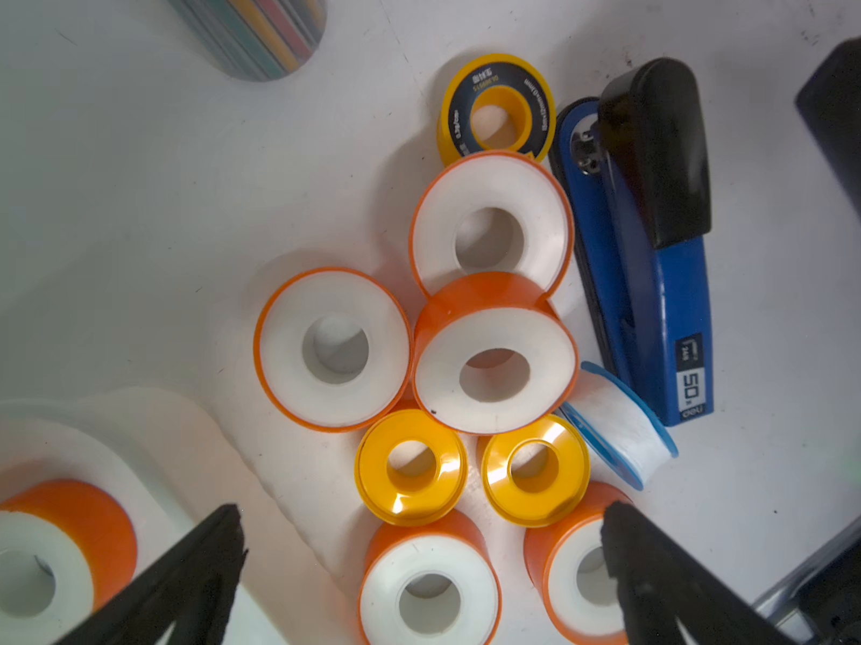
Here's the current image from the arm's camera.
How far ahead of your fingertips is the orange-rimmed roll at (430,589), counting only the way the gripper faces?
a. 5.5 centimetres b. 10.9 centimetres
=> a
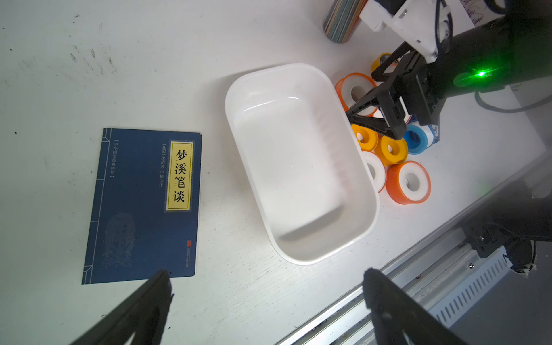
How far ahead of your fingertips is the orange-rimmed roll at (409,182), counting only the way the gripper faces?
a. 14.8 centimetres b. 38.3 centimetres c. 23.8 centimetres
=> c
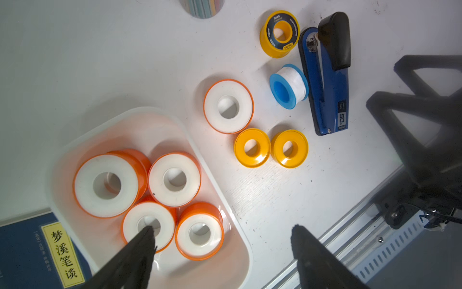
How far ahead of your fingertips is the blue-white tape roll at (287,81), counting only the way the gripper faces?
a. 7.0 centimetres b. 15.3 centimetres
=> b
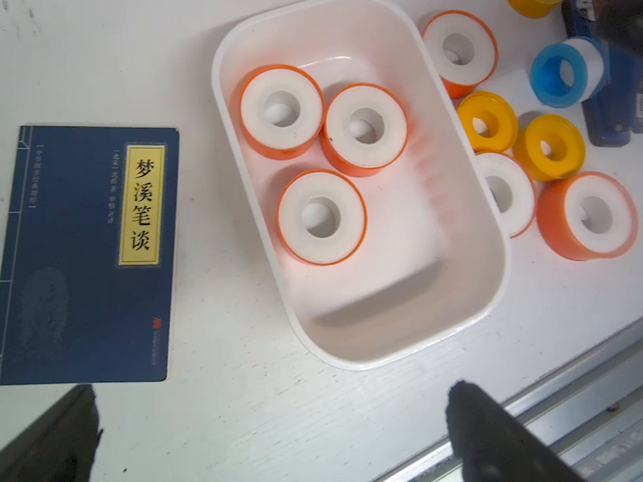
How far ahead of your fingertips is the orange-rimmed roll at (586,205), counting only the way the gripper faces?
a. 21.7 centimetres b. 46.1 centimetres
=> a
